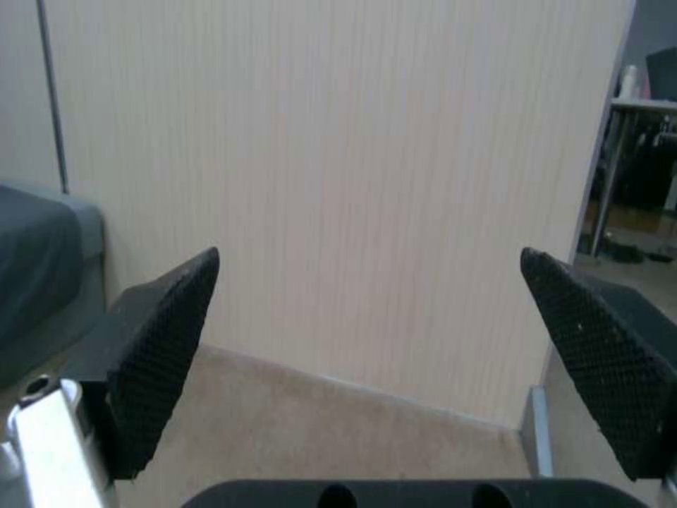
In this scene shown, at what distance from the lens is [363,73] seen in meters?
0.678

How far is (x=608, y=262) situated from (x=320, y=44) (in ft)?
7.371

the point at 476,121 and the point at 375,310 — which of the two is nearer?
the point at 476,121

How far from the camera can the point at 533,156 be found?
647mm

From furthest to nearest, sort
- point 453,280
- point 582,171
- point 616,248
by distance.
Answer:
point 616,248 → point 453,280 → point 582,171

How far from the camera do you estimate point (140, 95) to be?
807 mm

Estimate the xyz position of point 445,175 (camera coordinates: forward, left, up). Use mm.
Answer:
(696, -215, 118)

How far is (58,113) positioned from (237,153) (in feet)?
1.645

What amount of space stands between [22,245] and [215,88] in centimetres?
48.5

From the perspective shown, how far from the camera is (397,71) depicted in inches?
26.11

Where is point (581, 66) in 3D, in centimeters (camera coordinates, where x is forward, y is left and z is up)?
(58.6, -41.9, 24.1)

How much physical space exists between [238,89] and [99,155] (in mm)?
428

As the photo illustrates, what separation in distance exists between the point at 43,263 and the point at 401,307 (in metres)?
0.827

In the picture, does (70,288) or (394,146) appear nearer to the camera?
(394,146)

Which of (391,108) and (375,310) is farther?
(375,310)

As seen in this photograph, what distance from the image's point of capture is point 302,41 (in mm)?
689

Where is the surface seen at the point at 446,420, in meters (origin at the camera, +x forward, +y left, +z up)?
(0.837, -0.263, -0.307)

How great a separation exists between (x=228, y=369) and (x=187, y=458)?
249 mm

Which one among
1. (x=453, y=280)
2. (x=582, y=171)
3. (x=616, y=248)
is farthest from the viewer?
(x=616, y=248)

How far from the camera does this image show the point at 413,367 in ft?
2.739

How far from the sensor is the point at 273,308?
0.889 m

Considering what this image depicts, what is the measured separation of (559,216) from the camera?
663 mm

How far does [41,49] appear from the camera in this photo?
2.733 feet
